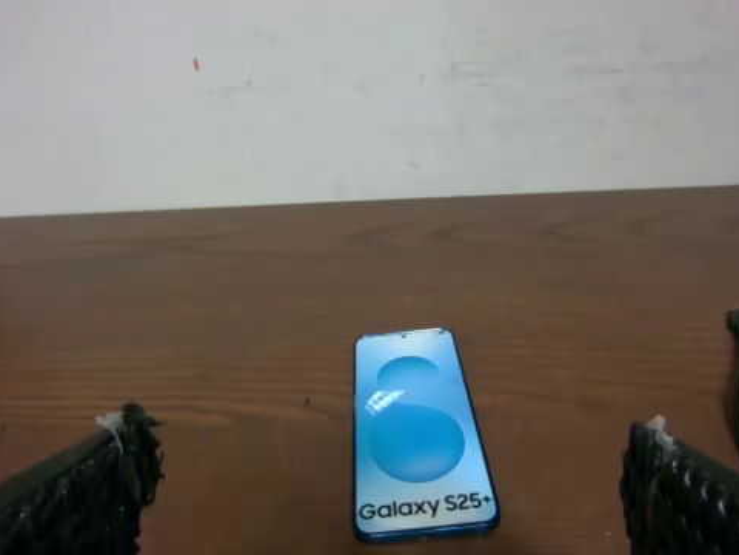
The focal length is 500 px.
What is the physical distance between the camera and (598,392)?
0.321 metres

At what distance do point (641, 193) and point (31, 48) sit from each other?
0.700 metres

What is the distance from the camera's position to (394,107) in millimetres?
555

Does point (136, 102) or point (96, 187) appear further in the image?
point (96, 187)

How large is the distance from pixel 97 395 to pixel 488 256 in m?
0.344

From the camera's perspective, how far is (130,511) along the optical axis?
3.71 inches

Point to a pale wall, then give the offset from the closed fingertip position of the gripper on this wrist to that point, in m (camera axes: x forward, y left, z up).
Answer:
(390, 93), offset (0.453, -0.020, 0.235)

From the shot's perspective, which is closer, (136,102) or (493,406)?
(493,406)

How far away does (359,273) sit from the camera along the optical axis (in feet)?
1.543

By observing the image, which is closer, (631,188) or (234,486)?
(234,486)

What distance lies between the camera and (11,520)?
6.6 centimetres

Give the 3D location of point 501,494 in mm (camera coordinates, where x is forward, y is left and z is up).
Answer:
(266, -71, -117)

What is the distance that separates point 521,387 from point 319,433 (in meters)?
0.136

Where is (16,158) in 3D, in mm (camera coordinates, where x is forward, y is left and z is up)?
(607, 417, 141)

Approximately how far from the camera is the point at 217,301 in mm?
448

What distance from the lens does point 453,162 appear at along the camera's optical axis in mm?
584

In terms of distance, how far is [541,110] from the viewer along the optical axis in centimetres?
54.9

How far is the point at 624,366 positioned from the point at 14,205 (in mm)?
703
